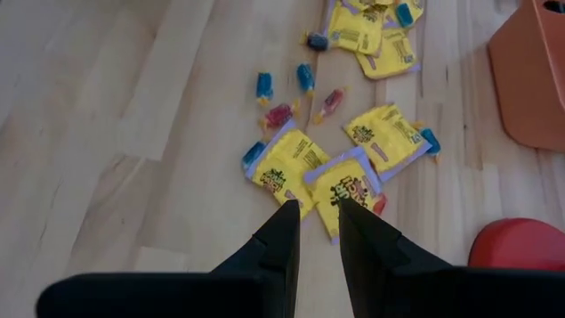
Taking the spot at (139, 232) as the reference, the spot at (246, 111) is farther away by 58 millimetres.
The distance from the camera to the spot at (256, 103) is 318 millimetres.
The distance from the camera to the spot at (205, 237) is 265 millimetres.
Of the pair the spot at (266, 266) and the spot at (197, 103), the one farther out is the spot at (197, 103).
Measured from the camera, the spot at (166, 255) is 254 millimetres away.
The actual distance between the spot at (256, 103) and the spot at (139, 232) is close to 172 millimetres.
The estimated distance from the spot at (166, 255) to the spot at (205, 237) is 36 millimetres.
